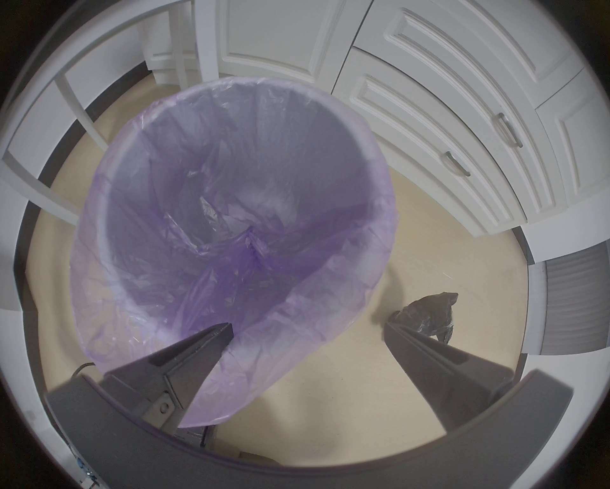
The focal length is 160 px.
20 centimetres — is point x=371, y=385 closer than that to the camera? nope
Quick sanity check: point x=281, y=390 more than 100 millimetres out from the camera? yep
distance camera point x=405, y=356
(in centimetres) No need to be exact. 7 centimetres
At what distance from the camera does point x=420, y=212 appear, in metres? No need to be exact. 0.47 metres
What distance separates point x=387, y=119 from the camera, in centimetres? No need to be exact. 34 centimetres
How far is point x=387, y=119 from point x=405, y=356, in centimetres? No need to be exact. 50 centimetres
